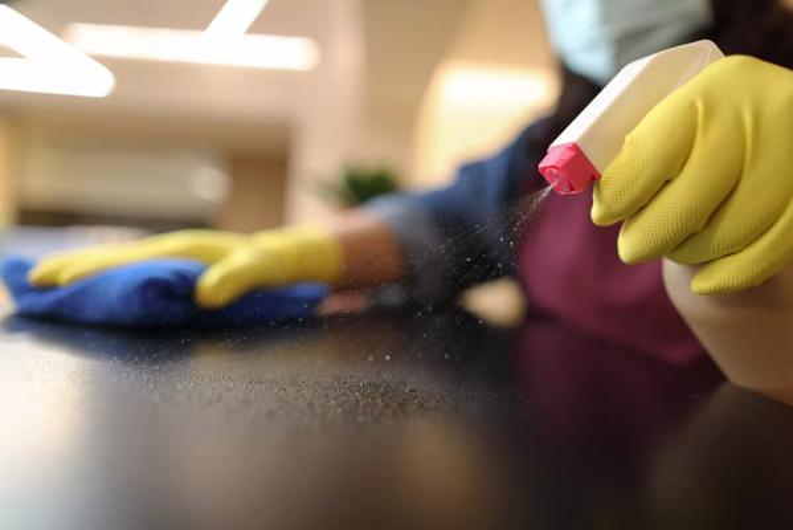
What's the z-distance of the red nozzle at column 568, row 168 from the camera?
43.1 centimeters
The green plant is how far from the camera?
218.2 centimeters
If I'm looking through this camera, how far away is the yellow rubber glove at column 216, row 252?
73.2 centimeters
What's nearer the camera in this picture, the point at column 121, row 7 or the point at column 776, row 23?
the point at column 121, row 7
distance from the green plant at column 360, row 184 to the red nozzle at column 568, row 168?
176.5 centimeters
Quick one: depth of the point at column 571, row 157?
43.0 centimeters
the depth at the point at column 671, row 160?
43.8 centimeters
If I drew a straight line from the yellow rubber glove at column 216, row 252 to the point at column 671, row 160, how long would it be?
40.3 centimeters
